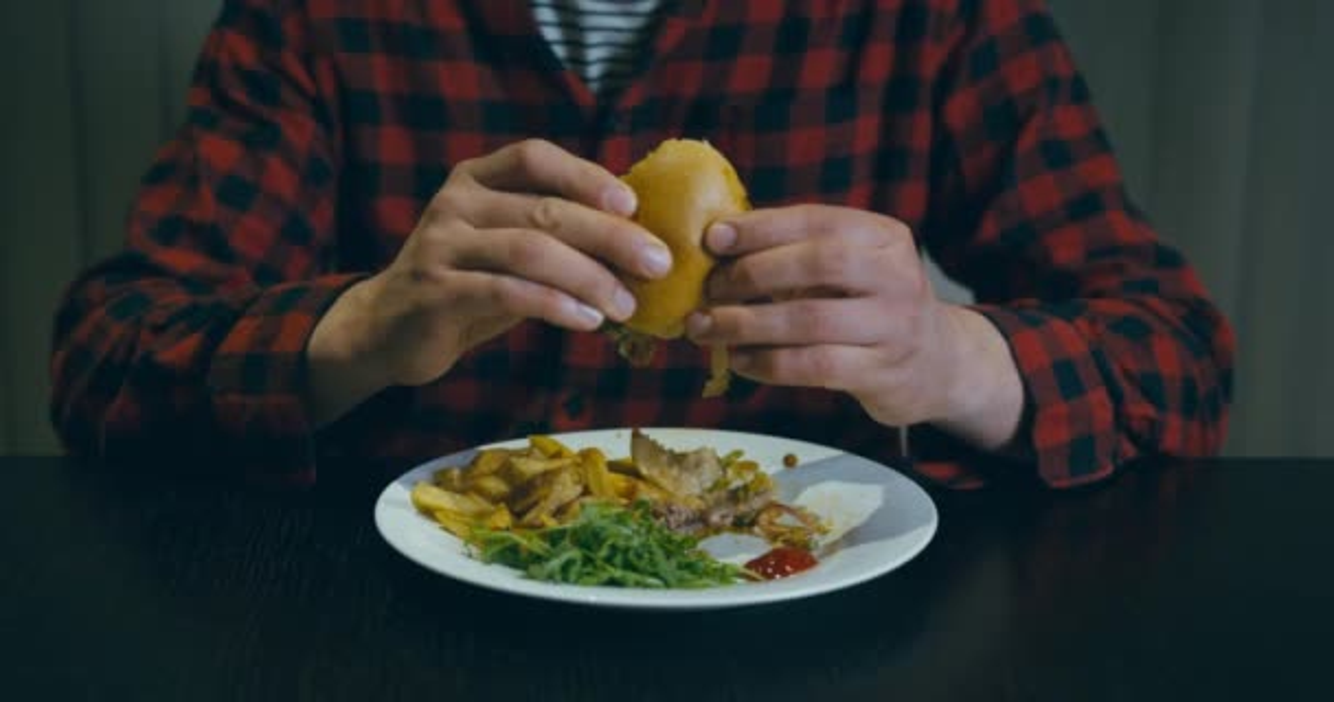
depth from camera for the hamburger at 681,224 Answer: Roughly 35 in
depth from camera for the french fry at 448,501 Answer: Roughly 36 in
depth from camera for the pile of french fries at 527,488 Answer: Roughly 37 in
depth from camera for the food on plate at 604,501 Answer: Roughly 37 in
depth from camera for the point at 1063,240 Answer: Roughly 49 in
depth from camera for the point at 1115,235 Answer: Roughly 48 in
